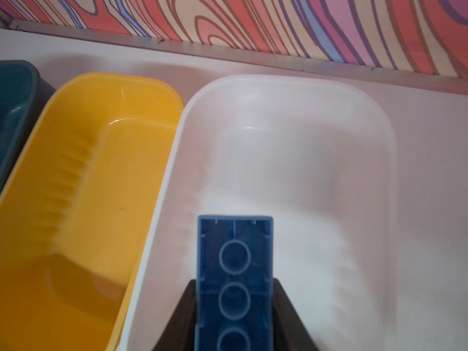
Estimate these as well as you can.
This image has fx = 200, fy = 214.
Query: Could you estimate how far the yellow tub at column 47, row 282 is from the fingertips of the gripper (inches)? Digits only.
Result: 9.7
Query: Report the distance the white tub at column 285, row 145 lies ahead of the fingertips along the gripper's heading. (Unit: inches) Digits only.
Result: 5.7
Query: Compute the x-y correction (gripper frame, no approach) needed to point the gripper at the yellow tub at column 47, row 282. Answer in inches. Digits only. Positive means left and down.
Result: 7.9, 4.4
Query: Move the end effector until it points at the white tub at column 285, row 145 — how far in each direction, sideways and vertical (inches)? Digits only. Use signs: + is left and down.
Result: -2.5, -0.8
